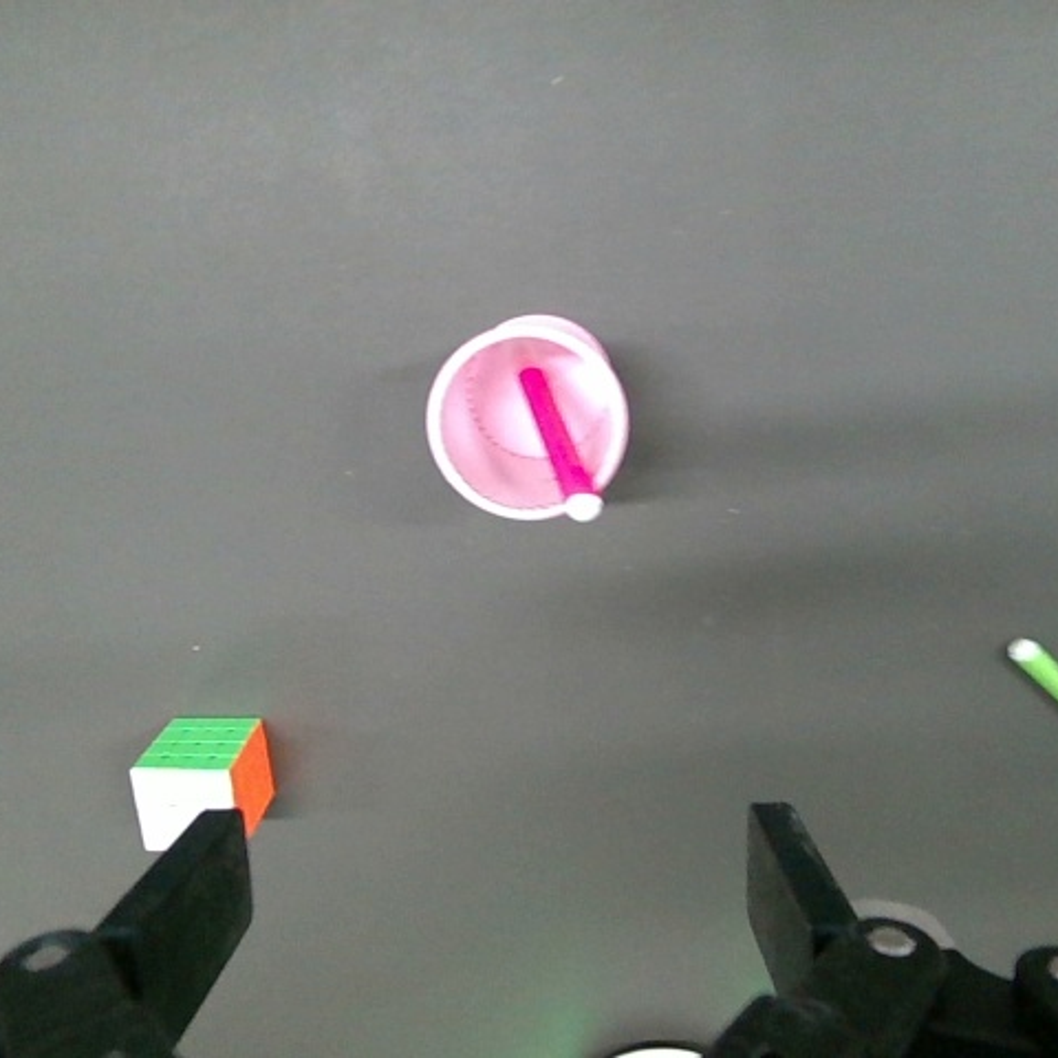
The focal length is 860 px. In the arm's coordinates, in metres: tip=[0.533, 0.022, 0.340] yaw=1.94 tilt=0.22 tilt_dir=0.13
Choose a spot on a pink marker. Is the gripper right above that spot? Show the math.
Pink marker: at (576, 483)
Spot straight below the gripper: (560, 510)
Gap right in the picture ≈ 0.008 m
Gap up in the picture ≈ 0.015 m
Picture right, in the arm's axes = (cos(yaw), sin(yaw)) = (cos(1.94), sin(1.94)) = (-0.361, 0.933)
Picture up, in the arm's axes = (-sin(yaw), cos(yaw)) = (-0.933, -0.361)
Move = gap right * picture right + gap up * picture up = 0.008 * (-0.361, 0.933) + 0.015 * (-0.933, -0.361) = (-0.017, 0.002) m
Target = tip + move = (0.533, 0.022) + (-0.017, 0.002) = (0.516, 0.024) m
Length of the move = sqrt((-0.017)^2 + 0.002^2) = 0.017 m
Lined up (within 0.02 m)? 0.017 < 0.02, so yes
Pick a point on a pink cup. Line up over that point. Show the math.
Pink cup: at (492, 430)
Spot straight below the gripper: (560, 510)
Gap right in the picture ≈ -0.042 m
Gap up in the picture ≈ 0.023 m
Picture right, in the arm's axes = (cos(yaw), sin(yaw)) = (cos(1.94), sin(1.94)) = (-0.361, 0.933)
Picture up, in the arm's axes = (-sin(yaw), cos(yaw)) = (-0.933, -0.361)
Move = gap right * picture right + gap up * picture up = -0.042 * (-0.361, 0.933) + 0.023 * (-0.933, -0.361) = (-0.006, -0.047) m
Target = tip + move = (0.533, 0.022) + (-0.006, -0.047) = (0.527, -0.025) m
Length of the move = sqrt((-0.006)^2 + (-0.047)^2) = 0.047 m
Lined up already (within 0.02 m)? 0.047 >= 0.02, so no
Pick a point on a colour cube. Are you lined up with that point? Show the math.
Colour cube: at (208, 761)
Spot straight below the gripper: (560, 510)
Gap right in the picture ≈ -0.218 m
Gap up in the picture ≈ -0.171 m
Picture right, in the arm's axes = (cos(yaw), sin(yaw)) = (cos(1.94), sin(1.94)) = (-0.361, 0.933)
Picture up, in the arm's axes = (-sin(yaw), cos(yaw)) = (-0.933, -0.361)
Move = gap right * picture right + gap up * picture up = -0.218 * (-0.361, 0.933) + (-0.171) * (-0.933, -0.361) = (0.238, -0.142) m
Target = tip + move = (0.533, 0.022) + (0.238, -0.142) = (0.771, -0.120) m
Length of the move = sqrt(0.238^2 + (-0.142)^2) = 0.277 m
Lined up (within 0.02 m)? 0.277 >= 0.02, so no
